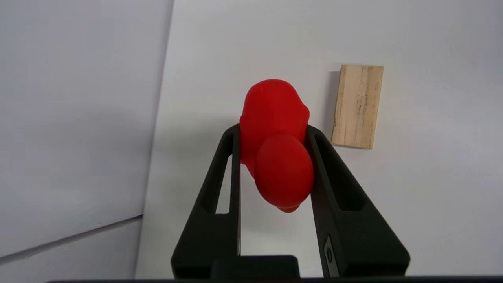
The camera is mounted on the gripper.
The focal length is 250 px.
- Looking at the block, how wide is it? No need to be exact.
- Around 0.03 metres
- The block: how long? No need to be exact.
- Around 0.06 metres
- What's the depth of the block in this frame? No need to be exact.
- Around 0.19 metres
